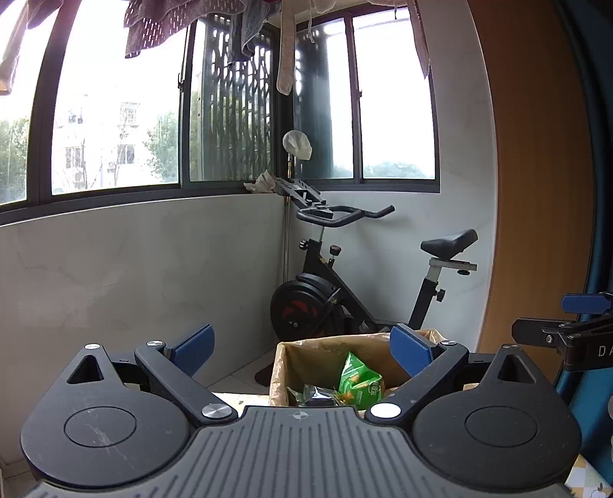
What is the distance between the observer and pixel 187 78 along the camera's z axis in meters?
1.170

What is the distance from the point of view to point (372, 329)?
1218 mm

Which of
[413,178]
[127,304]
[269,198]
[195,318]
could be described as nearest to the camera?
[127,304]

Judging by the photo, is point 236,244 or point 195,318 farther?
point 236,244

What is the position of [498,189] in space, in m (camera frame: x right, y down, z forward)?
(0.516, -0.177, 0.613)

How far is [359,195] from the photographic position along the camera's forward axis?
1.442m

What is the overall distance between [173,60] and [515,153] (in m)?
1.553

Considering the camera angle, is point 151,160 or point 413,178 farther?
point 413,178

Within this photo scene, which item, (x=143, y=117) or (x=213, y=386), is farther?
(x=213, y=386)

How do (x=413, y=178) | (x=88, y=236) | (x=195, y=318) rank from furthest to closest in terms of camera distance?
1. (x=413, y=178)
2. (x=195, y=318)
3. (x=88, y=236)

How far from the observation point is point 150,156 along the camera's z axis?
1129 millimetres

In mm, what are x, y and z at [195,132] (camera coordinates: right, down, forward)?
(-597, -673, 1358)

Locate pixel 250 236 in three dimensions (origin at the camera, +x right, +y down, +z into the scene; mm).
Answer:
(-294, -105, 1500)

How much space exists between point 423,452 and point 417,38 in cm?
93.8

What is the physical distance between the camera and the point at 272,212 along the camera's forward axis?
1.609m

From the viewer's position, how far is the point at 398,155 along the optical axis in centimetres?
142.2

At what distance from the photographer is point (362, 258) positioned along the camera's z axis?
1500 mm

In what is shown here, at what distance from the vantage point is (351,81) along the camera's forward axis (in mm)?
1460

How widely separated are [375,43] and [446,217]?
3.743 feet

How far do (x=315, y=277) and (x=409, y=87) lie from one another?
3.803 feet

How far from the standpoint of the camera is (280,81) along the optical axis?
0.633 metres

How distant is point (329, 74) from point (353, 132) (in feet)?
1.568

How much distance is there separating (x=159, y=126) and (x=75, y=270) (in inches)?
30.68
